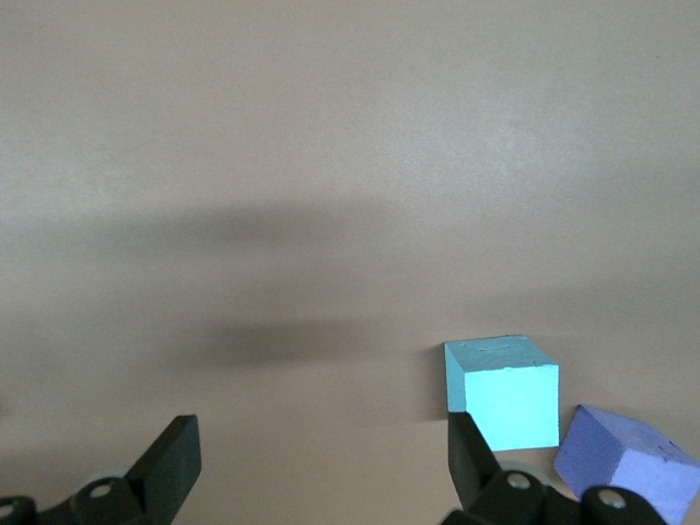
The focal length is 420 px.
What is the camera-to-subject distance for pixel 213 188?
305mm

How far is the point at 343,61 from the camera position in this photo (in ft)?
0.947

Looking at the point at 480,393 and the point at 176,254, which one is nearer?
the point at 480,393

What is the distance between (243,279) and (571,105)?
266mm

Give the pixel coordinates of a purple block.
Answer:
(630, 464)

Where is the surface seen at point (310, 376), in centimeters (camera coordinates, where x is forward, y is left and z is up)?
(33.1, 3.3, -8.8)

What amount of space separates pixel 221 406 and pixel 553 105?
13.18 inches

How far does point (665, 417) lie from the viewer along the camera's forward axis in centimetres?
33.9

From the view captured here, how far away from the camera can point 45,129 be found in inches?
11.73

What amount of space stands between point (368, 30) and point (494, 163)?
0.416 ft

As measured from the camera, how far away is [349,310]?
0.322 m

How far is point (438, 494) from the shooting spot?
13.77 inches

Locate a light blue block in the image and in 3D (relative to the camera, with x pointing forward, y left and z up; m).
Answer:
[502, 391], at (0.277, -0.098, -0.083)

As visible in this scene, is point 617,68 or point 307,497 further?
point 307,497

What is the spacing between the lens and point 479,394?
27.7 cm

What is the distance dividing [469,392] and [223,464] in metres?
0.211

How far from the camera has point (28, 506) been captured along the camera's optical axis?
0.097 m

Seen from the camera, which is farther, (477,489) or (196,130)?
(196,130)

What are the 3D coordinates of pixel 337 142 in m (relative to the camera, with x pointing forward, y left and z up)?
(0.299, 0.011, 0.086)
